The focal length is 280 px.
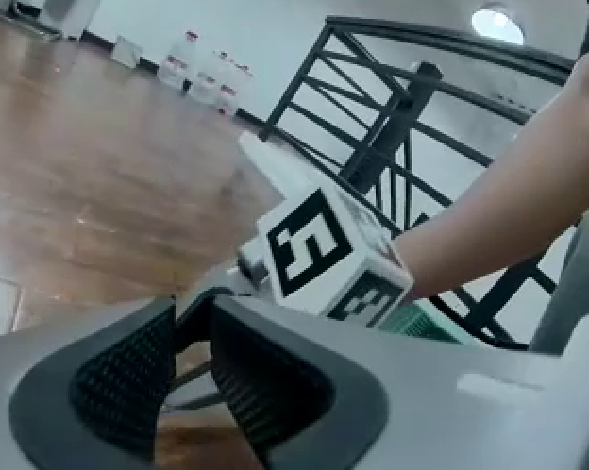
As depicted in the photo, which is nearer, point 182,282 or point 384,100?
point 182,282

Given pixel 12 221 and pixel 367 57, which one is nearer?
pixel 12 221

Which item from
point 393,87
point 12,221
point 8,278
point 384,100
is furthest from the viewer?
point 384,100

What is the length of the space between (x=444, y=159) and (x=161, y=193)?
5.545 metres

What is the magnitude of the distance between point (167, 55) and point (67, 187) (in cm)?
213.4

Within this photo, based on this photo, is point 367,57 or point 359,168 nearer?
point 367,57

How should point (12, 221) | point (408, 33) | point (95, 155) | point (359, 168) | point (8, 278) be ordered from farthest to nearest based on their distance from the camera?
1. point (359, 168)
2. point (408, 33)
3. point (95, 155)
4. point (12, 221)
5. point (8, 278)

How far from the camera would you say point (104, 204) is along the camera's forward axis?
472 millimetres

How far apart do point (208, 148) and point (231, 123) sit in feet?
3.477

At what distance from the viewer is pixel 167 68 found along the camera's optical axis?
6.367ft

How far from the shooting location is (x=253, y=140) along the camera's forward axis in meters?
1.649

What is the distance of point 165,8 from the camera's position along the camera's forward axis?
1.751 meters

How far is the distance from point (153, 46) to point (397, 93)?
206.8 cm

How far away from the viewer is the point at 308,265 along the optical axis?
17.6 centimetres

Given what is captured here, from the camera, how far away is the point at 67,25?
1213 millimetres

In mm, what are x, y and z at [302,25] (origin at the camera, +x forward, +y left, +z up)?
(2467, -224, 2060)

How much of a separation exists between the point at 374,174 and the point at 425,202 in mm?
2816

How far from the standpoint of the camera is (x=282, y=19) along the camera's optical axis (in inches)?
91.79

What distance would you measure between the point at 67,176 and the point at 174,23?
2301 millimetres

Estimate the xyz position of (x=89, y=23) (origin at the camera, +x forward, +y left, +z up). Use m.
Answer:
(1.488, 1.581, 1.725)

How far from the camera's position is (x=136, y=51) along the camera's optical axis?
5.299 ft

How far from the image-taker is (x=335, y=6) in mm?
2494

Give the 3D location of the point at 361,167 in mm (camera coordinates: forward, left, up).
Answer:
(2323, -546, 520)
